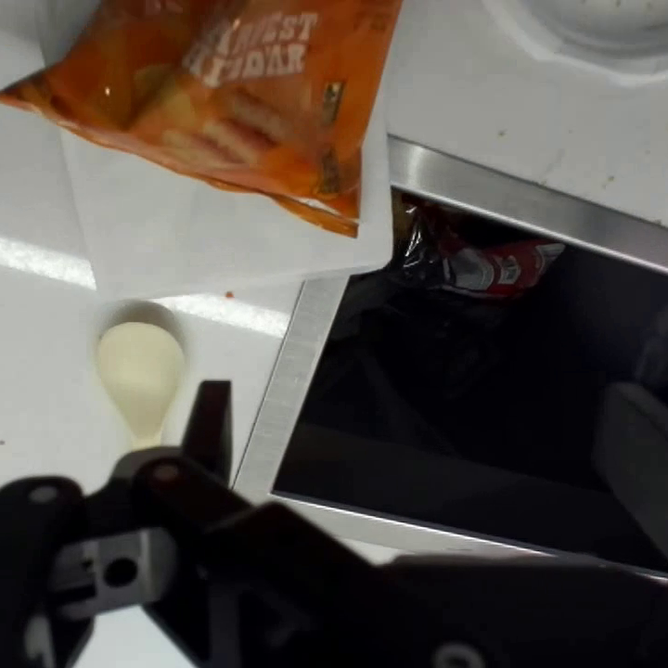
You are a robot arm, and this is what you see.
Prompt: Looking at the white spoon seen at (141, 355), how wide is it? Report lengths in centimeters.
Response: Just about 3.6 centimeters.

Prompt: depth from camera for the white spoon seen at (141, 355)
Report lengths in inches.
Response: It's about 11.6 inches away.

